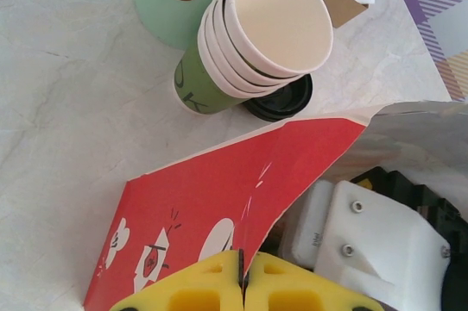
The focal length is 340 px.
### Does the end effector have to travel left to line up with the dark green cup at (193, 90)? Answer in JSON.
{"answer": true}

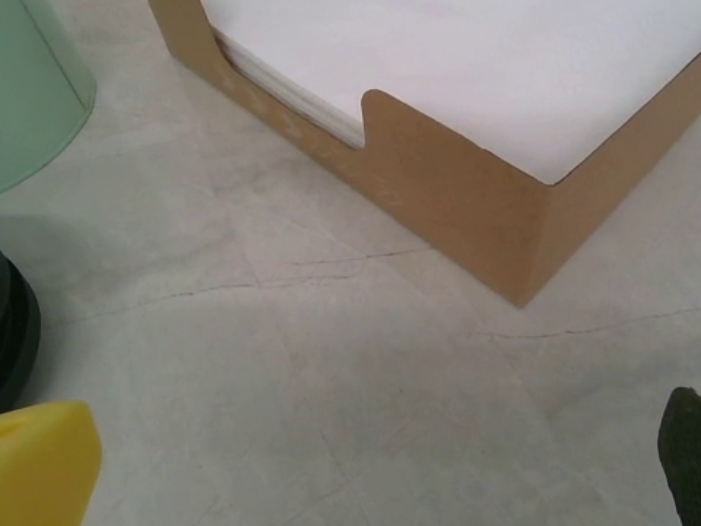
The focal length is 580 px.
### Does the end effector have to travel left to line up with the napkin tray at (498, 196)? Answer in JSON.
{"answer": false}

